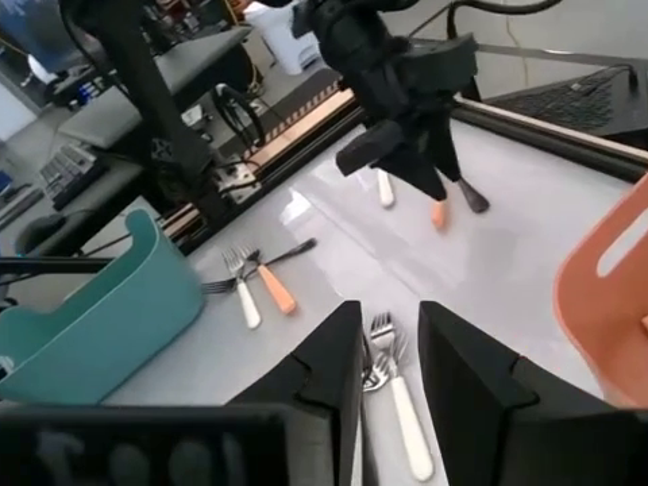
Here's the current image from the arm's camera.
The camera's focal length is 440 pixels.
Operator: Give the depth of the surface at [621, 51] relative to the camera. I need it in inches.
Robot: 75.1 inches
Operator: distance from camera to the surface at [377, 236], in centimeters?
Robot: 54.4 centimeters
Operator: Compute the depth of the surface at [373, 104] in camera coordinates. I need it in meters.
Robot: 0.397 meters
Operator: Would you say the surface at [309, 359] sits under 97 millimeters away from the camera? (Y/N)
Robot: Y
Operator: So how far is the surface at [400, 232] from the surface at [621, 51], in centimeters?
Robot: 206.0 centimeters
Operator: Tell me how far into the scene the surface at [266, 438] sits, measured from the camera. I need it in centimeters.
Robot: 3.5 centimeters
